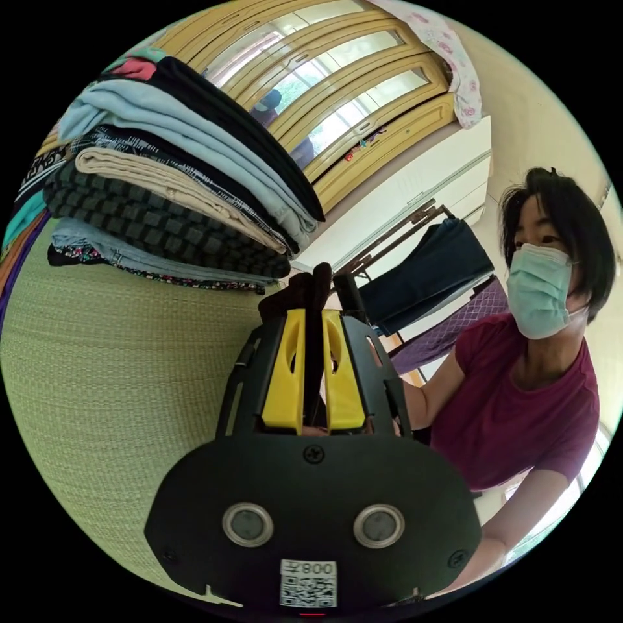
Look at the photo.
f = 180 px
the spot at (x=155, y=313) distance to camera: 23.7 cm.
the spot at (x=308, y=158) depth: 109.0 cm.
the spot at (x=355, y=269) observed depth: 132.0 cm.
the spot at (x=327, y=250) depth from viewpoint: 209.8 cm.
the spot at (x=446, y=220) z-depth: 85.2 cm.
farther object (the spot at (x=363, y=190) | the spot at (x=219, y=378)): The spot at (x=363, y=190).
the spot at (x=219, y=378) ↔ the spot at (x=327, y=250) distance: 206.3 cm.
